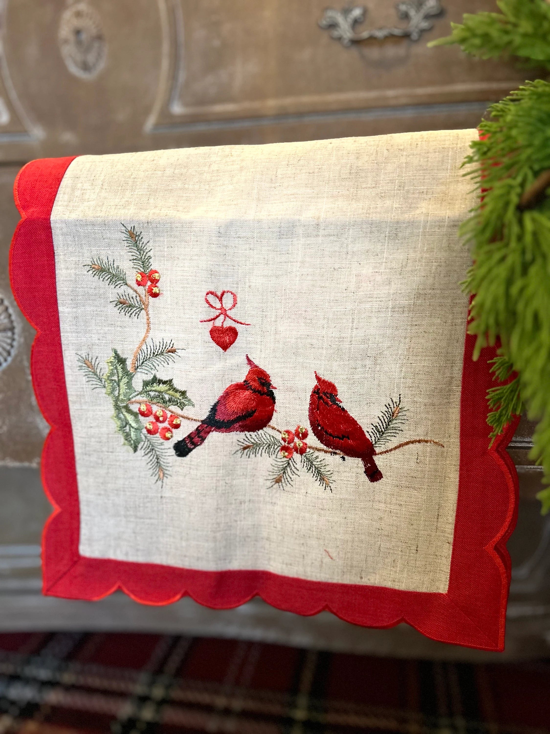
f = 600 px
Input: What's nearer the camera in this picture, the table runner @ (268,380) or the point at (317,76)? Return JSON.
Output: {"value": "table runner @ (268,380)"}
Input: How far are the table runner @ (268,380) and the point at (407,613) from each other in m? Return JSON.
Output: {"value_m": 0.225}
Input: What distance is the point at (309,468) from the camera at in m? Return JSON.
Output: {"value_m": 0.499}
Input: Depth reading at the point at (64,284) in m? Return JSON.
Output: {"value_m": 0.511}
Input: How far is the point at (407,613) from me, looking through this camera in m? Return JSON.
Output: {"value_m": 0.497}
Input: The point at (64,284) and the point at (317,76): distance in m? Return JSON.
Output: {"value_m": 0.389}
